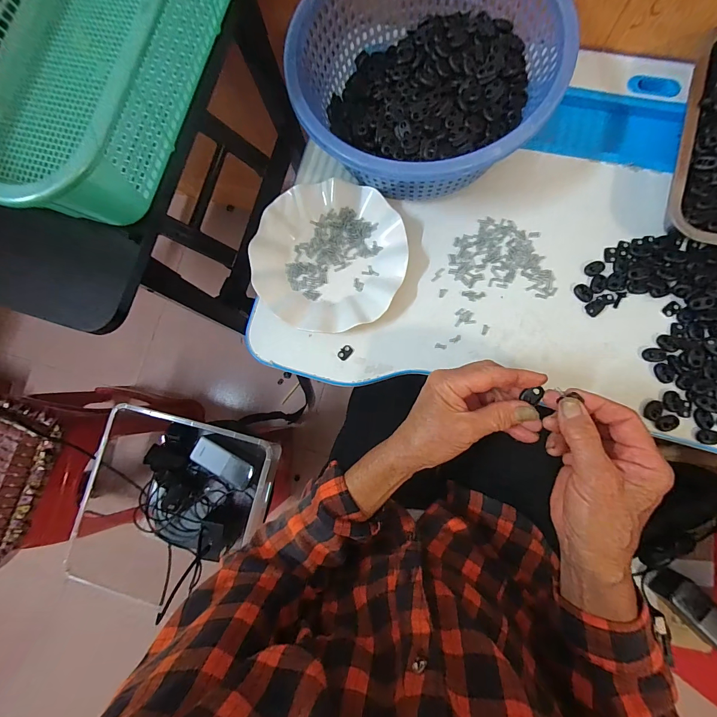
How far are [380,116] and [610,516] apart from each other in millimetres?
429

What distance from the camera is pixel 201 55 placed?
34.7 centimetres

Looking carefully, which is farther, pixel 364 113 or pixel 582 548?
pixel 364 113

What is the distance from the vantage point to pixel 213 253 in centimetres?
56.8

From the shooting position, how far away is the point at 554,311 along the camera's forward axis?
0.391m

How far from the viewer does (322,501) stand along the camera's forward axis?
1.086ft

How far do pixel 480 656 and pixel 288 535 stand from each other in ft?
0.620

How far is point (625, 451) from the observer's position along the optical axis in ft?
0.850

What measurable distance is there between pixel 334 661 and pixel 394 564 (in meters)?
0.100

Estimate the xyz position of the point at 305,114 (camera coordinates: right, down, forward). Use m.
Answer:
(-0.052, -0.239, 0.340)

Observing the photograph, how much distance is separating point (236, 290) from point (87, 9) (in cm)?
36.1

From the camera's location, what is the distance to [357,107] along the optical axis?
410 mm

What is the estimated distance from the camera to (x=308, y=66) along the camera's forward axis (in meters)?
0.381

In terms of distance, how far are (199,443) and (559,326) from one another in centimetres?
65.1

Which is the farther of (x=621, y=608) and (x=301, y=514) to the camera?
(x=301, y=514)

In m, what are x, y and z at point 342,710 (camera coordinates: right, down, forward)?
(-0.011, 0.234, 0.230)

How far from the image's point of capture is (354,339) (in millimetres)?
410

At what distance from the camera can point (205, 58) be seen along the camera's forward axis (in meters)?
0.355

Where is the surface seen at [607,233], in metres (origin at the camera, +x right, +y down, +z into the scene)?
(0.285, -0.143, 0.398)

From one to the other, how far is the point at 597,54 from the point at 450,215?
10.61 inches

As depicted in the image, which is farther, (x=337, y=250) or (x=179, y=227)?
(x=179, y=227)

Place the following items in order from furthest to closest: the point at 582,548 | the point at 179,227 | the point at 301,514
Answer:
the point at 179,227 > the point at 301,514 > the point at 582,548

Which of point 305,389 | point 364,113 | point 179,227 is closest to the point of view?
point 364,113
